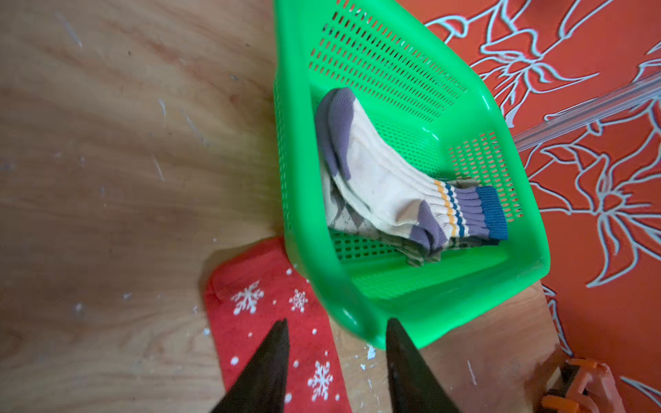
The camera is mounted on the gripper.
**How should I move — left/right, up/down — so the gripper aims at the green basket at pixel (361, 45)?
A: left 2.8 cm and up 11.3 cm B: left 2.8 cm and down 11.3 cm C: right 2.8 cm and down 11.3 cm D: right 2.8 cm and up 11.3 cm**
D: right 2.8 cm and up 11.3 cm

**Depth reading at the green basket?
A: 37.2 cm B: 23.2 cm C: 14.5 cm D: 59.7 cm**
B: 23.2 cm

